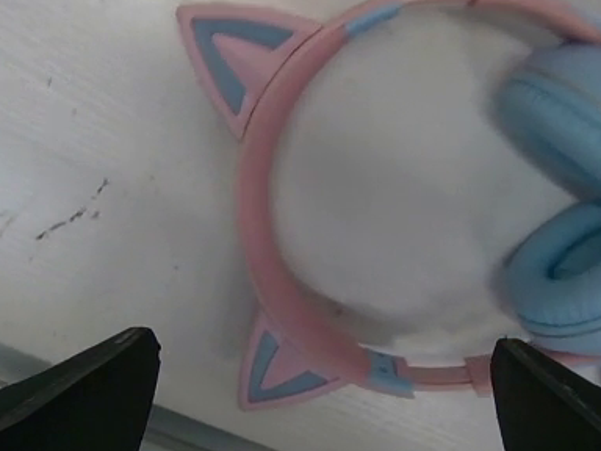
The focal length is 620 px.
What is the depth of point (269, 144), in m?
0.244
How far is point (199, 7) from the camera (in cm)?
22.2
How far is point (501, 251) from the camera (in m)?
0.305
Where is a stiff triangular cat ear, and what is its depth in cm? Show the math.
Location: (240, 44)
Opposite edges: (179, 10), (272, 76)
Span in pixels = sqrt((272 - 179)**2 + (76 - 10)**2) = 114 px
True span ~ 4.1 cm
Depth = focal length * true span / span in pixels = 620 * 4.1 / 114 = 22.3 cm
